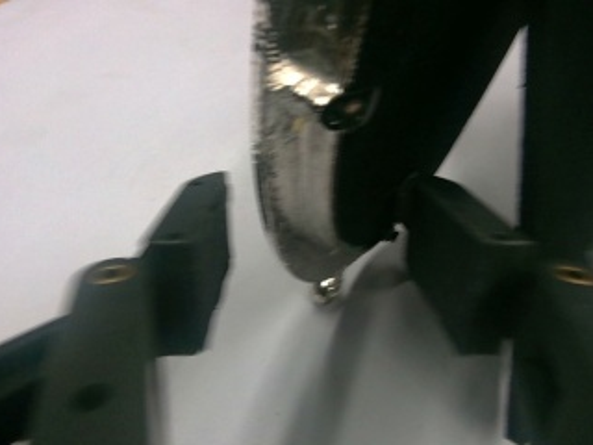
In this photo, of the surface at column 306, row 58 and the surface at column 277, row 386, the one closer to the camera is the surface at column 306, row 58.
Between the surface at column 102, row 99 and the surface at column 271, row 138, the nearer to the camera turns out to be the surface at column 271, row 138.
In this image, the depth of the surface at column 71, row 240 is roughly 15.9 centimeters.
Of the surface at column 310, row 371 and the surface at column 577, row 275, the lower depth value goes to the surface at column 577, row 275.
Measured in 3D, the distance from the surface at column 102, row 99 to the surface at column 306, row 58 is 19.3 centimeters.
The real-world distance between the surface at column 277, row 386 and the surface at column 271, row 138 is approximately 8.0 centimeters.
